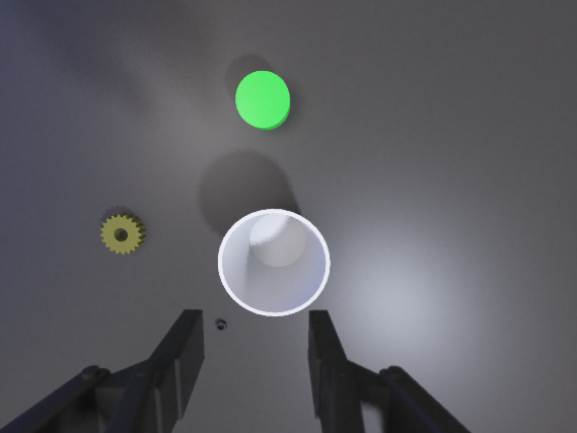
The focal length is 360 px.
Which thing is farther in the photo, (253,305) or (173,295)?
(173,295)

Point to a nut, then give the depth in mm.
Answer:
(221, 322), 355 mm

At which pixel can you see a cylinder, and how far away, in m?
[263,99], 0.288 m

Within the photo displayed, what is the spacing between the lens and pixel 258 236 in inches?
13.36

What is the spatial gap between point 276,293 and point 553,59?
31.0 centimetres

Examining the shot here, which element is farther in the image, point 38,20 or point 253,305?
point 38,20

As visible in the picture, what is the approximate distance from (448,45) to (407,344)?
0.924 feet

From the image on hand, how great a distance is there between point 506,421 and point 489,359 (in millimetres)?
78

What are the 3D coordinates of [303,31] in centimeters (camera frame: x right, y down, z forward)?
(1.3, -15.7, 31.0)

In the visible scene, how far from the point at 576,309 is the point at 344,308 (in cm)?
23.0

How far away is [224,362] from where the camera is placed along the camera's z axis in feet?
1.209

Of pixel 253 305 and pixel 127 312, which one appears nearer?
pixel 253 305

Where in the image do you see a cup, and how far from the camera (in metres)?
(274, 263), 0.344 metres

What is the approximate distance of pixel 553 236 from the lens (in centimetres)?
34.1

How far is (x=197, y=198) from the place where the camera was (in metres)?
0.337

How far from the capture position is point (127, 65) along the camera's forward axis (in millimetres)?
316

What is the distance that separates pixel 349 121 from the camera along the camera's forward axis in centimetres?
32.3

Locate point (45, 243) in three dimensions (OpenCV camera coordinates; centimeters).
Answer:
(-23.6, 2.7, 34.7)

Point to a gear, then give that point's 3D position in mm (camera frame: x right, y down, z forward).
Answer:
(116, 235), at (-161, 18, 335)

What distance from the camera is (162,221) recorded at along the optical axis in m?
0.342

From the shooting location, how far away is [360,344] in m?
0.363
